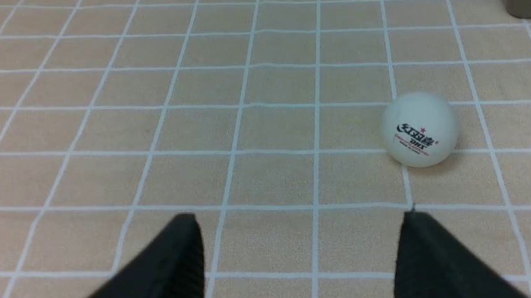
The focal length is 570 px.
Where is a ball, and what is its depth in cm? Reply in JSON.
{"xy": [418, 121], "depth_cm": 28.9}
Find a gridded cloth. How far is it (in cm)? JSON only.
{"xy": [150, 68], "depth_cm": 37.6}
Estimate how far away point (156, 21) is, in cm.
41.9
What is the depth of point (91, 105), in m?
0.352
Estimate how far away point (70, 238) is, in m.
0.277
